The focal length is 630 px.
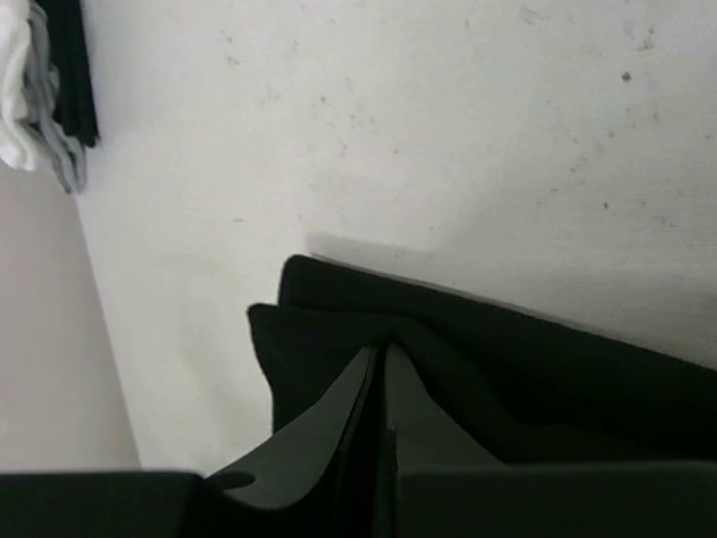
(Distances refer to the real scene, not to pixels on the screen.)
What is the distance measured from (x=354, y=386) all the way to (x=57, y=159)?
0.467 m

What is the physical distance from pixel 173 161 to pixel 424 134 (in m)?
0.203

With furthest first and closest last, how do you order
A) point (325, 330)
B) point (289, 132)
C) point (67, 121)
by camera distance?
point (67, 121)
point (289, 132)
point (325, 330)

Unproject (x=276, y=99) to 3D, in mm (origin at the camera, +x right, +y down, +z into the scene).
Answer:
(-27, -57, 211)

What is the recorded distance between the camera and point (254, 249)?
25.8 centimetres

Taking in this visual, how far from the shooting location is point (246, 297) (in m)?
0.278

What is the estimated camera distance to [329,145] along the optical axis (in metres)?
0.189

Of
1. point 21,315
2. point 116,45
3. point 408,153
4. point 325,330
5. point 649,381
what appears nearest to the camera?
point 649,381

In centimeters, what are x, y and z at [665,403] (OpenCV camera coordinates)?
(5.4, 2.4, 10.5)

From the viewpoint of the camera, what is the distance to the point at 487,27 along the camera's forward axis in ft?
0.412

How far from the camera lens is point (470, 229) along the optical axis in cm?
14.4

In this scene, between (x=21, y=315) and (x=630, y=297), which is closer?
(x=630, y=297)

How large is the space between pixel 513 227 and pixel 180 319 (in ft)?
0.941

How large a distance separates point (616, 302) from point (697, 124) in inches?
1.39

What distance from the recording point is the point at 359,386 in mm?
114

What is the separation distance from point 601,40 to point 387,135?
6.7cm

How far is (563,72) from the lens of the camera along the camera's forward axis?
0.112 metres

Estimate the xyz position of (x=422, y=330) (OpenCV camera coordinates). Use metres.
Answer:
(0.016, 0.015, 0.152)

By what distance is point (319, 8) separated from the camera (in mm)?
177

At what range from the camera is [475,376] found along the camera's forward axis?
0.138 meters

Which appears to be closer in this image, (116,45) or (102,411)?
(116,45)

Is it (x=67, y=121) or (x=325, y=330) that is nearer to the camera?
(x=325, y=330)

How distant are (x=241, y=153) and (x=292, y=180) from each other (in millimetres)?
42
